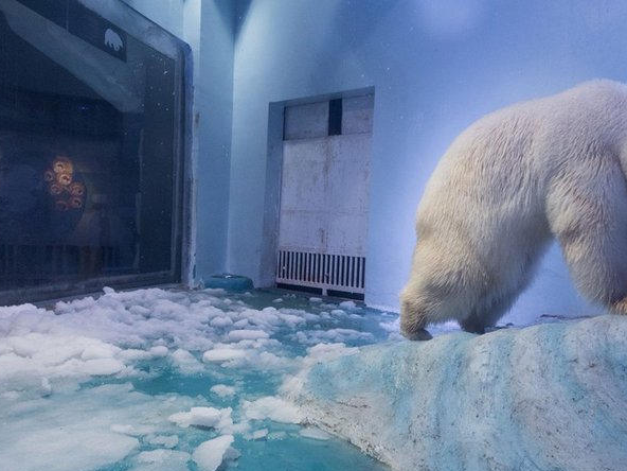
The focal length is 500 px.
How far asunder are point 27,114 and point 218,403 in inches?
129

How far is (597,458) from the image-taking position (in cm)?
110

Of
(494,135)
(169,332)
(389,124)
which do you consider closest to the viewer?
(494,135)

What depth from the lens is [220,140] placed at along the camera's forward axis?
568cm

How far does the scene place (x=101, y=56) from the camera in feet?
16.0

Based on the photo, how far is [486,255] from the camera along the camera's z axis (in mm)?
1976

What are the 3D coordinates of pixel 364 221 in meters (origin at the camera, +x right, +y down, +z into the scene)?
(0.53, -0.15, 4.74)

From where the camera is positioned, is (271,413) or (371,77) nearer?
(271,413)

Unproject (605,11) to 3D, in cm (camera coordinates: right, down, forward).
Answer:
(190, -146, 288)

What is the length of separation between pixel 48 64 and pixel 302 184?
2.42 m

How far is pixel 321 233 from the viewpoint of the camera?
512 cm

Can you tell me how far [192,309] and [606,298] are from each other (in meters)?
3.19

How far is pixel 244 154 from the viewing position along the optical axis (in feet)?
18.5

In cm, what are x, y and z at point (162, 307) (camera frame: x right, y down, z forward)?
(-112, 53, 417)

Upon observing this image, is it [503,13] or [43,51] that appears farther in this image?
[43,51]

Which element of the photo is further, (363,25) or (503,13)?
(363,25)

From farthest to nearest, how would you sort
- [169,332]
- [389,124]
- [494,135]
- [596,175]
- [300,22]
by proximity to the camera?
[300,22] > [389,124] > [169,332] > [494,135] > [596,175]

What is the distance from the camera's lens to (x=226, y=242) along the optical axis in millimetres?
5834

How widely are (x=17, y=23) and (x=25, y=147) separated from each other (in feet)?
3.11

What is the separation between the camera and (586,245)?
5.25 ft

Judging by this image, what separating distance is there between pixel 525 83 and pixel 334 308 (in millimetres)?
2397

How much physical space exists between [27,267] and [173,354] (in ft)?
6.95

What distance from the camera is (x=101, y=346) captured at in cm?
290
